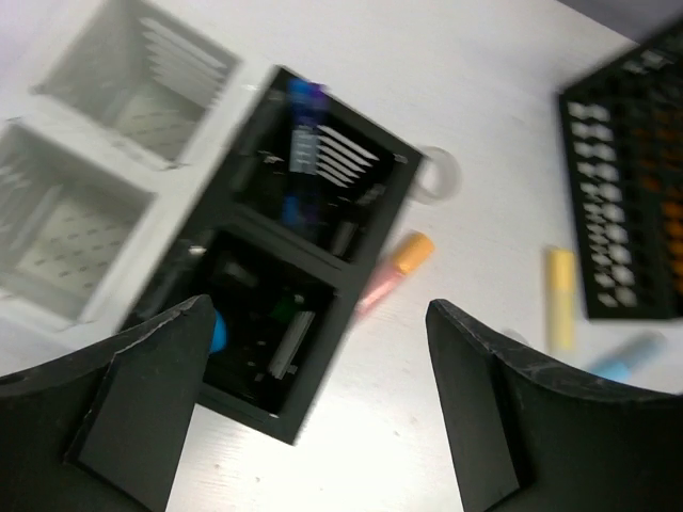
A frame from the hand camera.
depth from camera for the black two-compartment organizer box located at 288,277
(Unit: meters) Number only.
Answer:
0.258
In this photo, does the white slotted organizer located at 96,160 lie less than 0.4 m from the point the shot was taken from?
Answer:
Yes.
Which is farther away in this picture, pixel 498,438 or pixel 480,169?
Answer:
pixel 480,169
How much distance separates the camera from pixel 511,229? (Unit: meters) Number only.
Answer:
0.432
Of pixel 549,132 and pixel 226,178, which one is farther from the camera?
Answer:
pixel 549,132
the depth at pixel 278,434? (Unit: meters) Number only.
Answer:
0.219
At what distance from the camera does pixel 121,397 appear? (Unit: meters) Number only.
Answer:
0.088
